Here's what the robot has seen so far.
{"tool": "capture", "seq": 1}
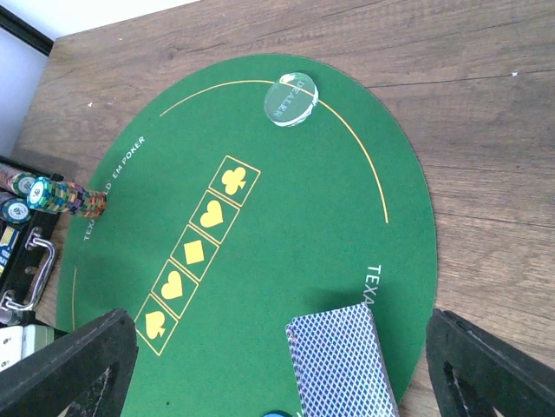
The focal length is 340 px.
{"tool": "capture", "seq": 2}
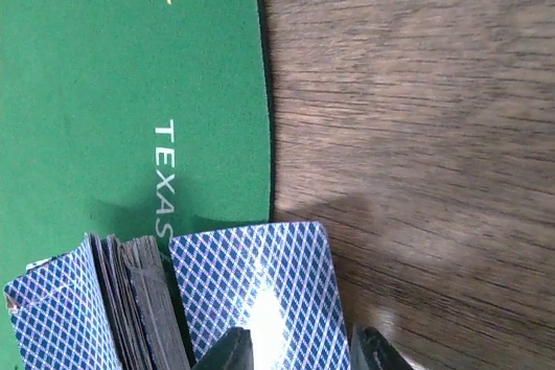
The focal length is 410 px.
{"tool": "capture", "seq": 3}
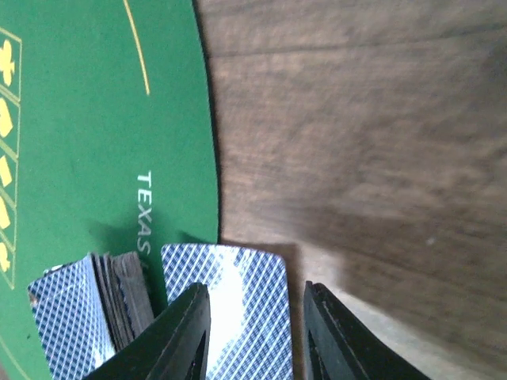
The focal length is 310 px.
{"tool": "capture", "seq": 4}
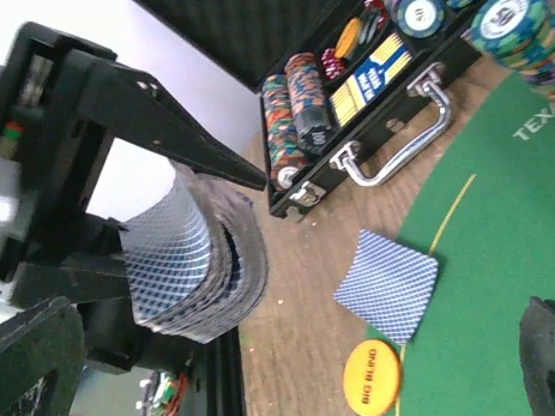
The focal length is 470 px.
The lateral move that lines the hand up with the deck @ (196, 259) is 4 centimeters left.
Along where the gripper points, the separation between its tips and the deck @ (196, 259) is 6 centimeters.
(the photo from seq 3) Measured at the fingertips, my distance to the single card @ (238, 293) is 3 centimeters.
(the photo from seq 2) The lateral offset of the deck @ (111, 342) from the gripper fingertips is 6 centimeters left.
